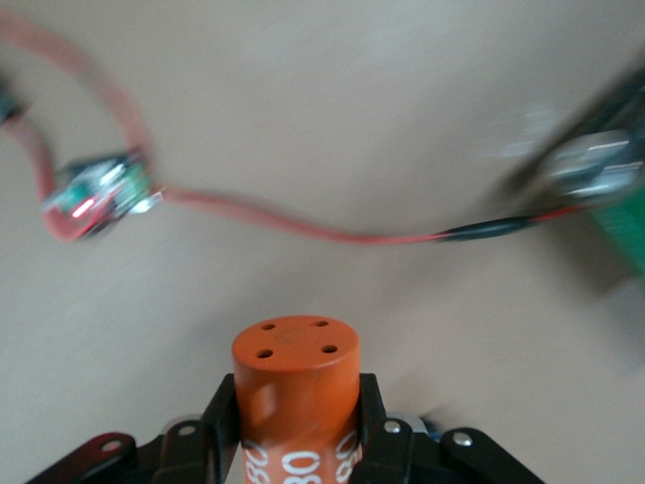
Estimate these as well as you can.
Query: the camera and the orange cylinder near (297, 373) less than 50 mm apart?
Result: no
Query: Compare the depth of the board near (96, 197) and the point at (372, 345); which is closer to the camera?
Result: board near (96, 197)
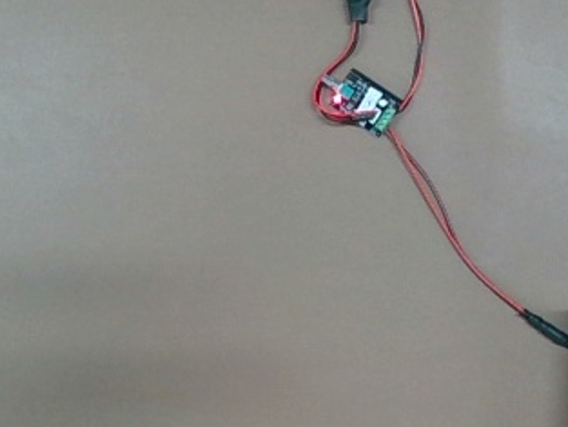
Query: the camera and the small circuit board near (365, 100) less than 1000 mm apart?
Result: yes
